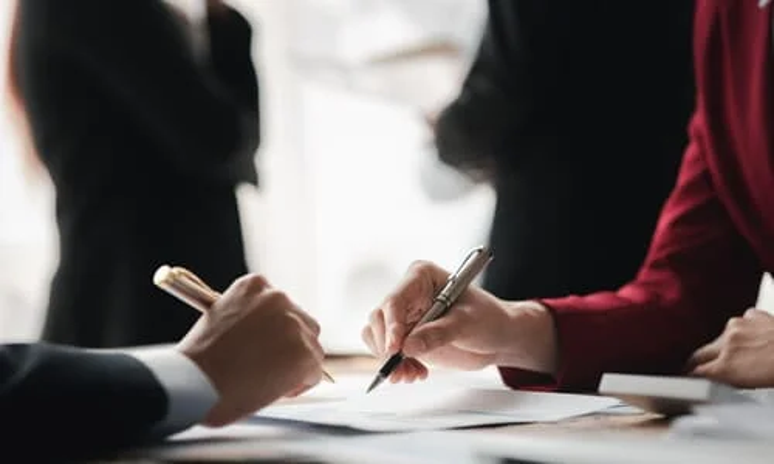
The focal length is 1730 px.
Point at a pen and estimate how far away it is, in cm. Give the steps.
Pixel: (192, 291)
Edges: (157, 269), (335, 381)
Apparent size = √((335 − 157)² + (381 − 269)²) = 210 px
Real size ≈ 14.2 cm
Depth = focal length × real size / apparent size = 1730 × 14.2 / 210 = 117.0 cm
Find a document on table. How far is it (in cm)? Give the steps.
Pixel: (438, 407)
Edges: (256, 416), (618, 404)
Apparent size = √((618 − 256)² + (416 − 404)²) = 362 px
Real size ≈ 24.8 cm
Depth = focal length × real size / apparent size = 1730 × 24.8 / 362 = 118.5 cm
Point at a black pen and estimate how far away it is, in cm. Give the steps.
Pixel: (441, 302)
Edges: (367, 392), (486, 248)
Apparent size = √((486 − 367)² + (392 − 248)²) = 187 px
Real size ≈ 14.1 cm
Depth = focal length × real size / apparent size = 1730 × 14.1 / 187 = 130.4 cm
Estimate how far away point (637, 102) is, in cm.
186.2
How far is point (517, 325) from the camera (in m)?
1.355
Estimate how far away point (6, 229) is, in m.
1.887
